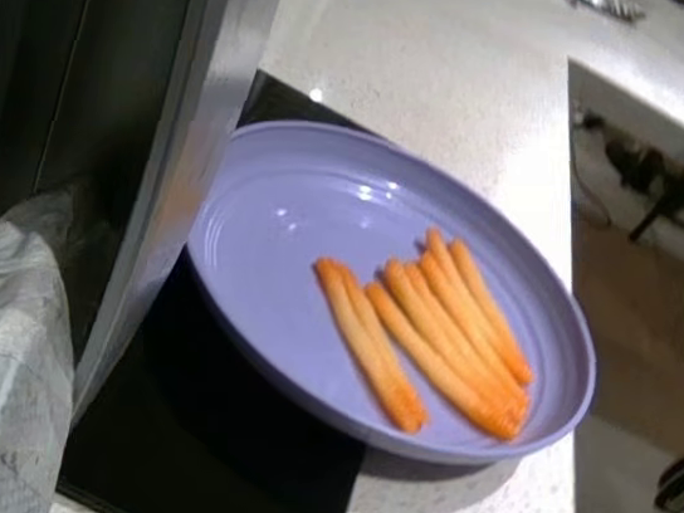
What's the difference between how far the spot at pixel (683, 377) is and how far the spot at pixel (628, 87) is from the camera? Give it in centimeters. approx. 113.6 centimetres
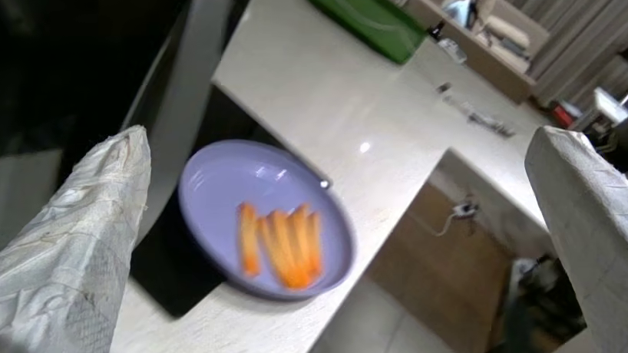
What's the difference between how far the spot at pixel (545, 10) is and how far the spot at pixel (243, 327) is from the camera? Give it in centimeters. approx. 258.2 centimetres
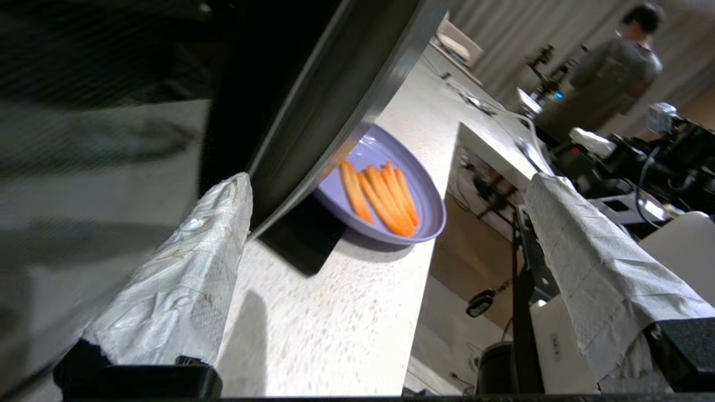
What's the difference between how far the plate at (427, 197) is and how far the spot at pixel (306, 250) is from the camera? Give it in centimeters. approx. 14.3 centimetres
